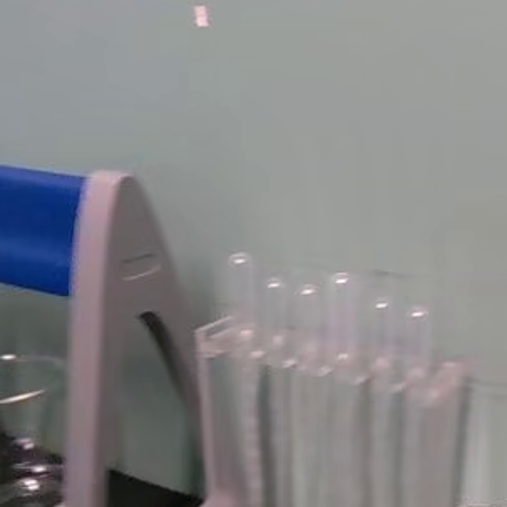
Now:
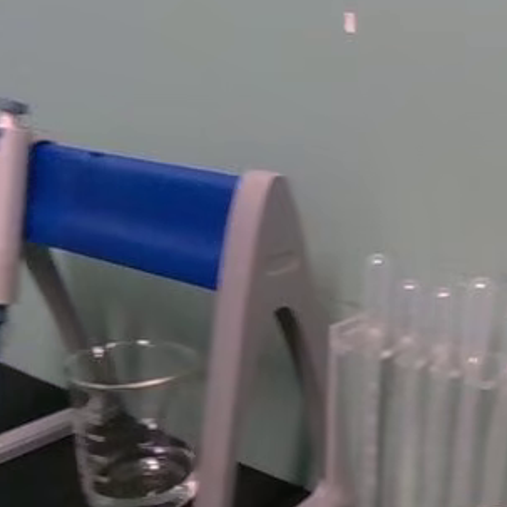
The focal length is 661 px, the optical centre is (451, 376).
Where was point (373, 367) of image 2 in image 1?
[246, 368]
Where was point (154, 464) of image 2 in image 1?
[34, 484]
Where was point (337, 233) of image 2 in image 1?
[207, 234]
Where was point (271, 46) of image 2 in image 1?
[123, 42]
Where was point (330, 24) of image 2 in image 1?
[180, 19]
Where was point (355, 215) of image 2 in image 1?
[223, 214]
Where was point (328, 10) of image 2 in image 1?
[178, 5]
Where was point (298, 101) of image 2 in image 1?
[156, 99]
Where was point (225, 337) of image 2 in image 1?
[81, 346]
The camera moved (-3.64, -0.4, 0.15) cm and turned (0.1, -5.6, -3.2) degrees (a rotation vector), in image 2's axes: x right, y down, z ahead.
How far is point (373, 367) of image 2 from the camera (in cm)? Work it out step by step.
Match in image 1: (246, 368)
Lens distortion: small
Without the rotation = (246, 368) rotated by (-0.1, 5.6, 3.2) degrees = (316, 360)
Parallax in x = 316 - 373 = -57 px
Pixels from centre = 316 - 451 = -135 px
Depth = (focal length * move right - pixels from centre * move ahead) / parallax = (661 * (-3.64) - (-135) * 0.15) / (-57) = (-2406.04 - (-20.25)) / (-57) = -2385.79 / (-57) = 41.9 cm
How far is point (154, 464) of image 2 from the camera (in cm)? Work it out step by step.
Match in image 1: (34, 484)
Lens distortion: too large to triangulate
Depth by eye ≈ 49.5 cm
